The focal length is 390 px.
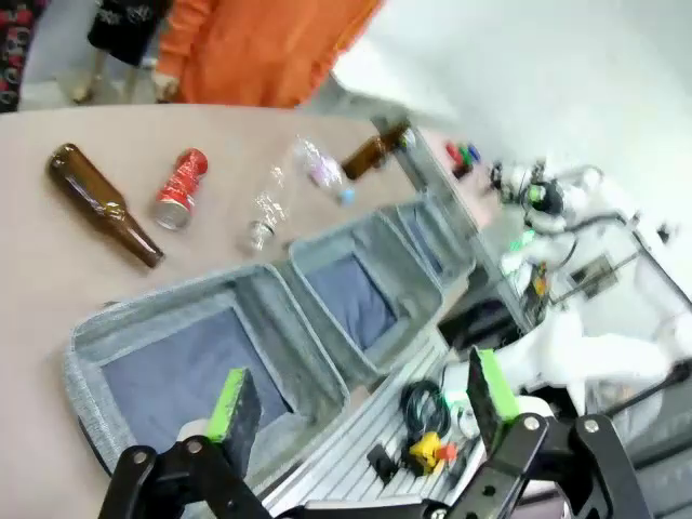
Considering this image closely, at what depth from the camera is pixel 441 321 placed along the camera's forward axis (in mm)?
2172

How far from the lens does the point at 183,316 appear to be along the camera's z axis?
1.473ft

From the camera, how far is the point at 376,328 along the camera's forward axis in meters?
0.708

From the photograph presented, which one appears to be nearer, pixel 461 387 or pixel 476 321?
pixel 461 387

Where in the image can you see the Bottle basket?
[81, 362]

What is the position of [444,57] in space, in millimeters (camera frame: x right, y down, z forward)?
(1032, -2179, 3627)

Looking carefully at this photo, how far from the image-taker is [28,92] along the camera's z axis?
1197 millimetres

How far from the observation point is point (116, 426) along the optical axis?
0.322 m

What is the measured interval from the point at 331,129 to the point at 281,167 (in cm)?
29.4

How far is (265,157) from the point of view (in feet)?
2.372

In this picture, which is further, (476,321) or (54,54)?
(476,321)

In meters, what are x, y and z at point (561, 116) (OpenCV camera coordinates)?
(1.965, -1.364, 3.023)

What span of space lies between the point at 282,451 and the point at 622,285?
2693 millimetres

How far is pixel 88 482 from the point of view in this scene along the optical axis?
28.0 centimetres

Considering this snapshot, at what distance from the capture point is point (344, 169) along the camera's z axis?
0.911 metres

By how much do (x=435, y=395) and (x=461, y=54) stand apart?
3726 millimetres

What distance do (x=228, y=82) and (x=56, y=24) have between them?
127.1cm

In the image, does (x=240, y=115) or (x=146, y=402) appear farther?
(x=240, y=115)
